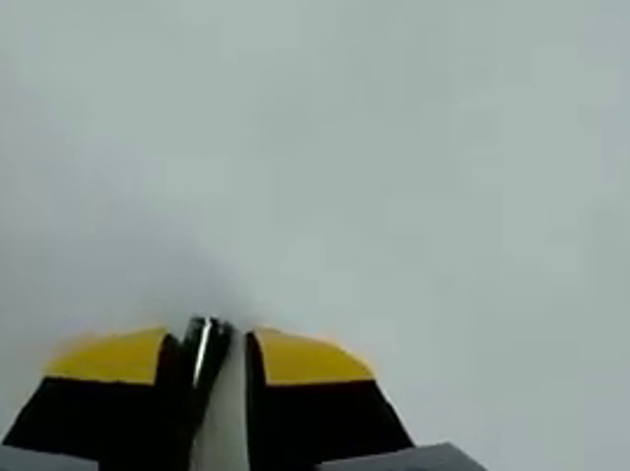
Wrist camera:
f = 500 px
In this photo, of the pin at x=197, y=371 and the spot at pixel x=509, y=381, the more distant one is the spot at pixel x=509, y=381.
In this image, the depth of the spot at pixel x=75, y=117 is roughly 0.141 meters.
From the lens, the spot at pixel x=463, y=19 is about 0.186 meters away.
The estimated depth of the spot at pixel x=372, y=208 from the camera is 0.152 meters.
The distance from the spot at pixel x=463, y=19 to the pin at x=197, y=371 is 0.165 meters.
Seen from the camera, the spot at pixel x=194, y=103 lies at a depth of 0.151 meters.
